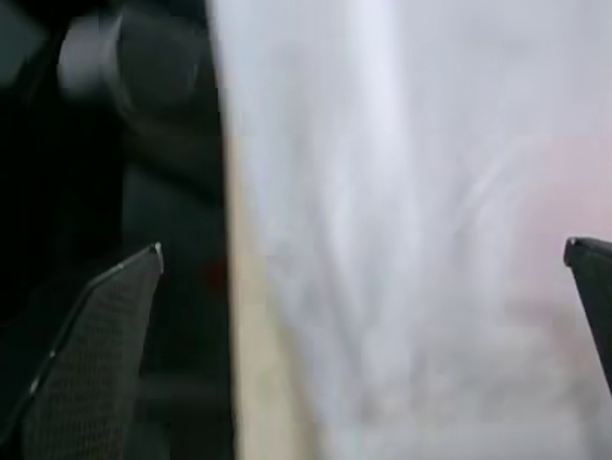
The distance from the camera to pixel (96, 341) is 75mm.
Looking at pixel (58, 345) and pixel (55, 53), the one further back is pixel (55, 53).
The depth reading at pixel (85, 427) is 70mm.
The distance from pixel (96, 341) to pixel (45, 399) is 14mm.
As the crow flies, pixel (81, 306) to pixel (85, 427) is 14mm.
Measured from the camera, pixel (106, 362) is 77mm away.
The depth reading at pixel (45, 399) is 61mm.
